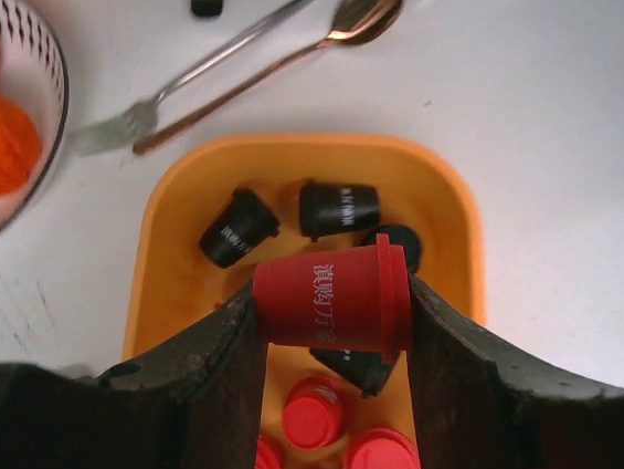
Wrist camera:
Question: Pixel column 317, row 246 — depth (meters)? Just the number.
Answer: 0.264

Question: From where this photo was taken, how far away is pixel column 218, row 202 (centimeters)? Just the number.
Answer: 26.0

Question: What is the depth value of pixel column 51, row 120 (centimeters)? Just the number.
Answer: 29.2

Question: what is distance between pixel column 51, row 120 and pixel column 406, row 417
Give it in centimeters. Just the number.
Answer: 29.7

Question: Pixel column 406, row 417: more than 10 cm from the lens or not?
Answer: yes

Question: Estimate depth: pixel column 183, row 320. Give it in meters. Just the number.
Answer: 0.247

